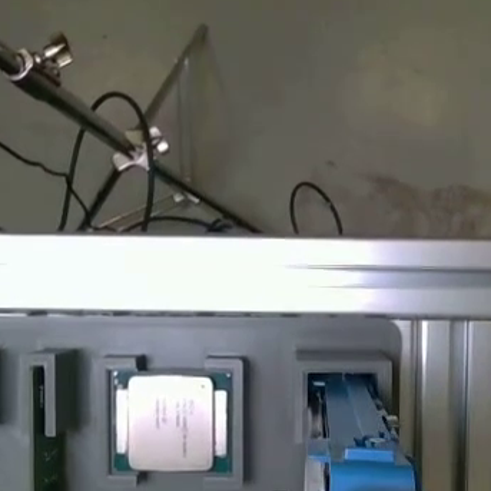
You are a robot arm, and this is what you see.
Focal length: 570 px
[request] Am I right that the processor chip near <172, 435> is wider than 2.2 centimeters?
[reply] Yes.
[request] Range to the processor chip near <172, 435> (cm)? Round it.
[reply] 25
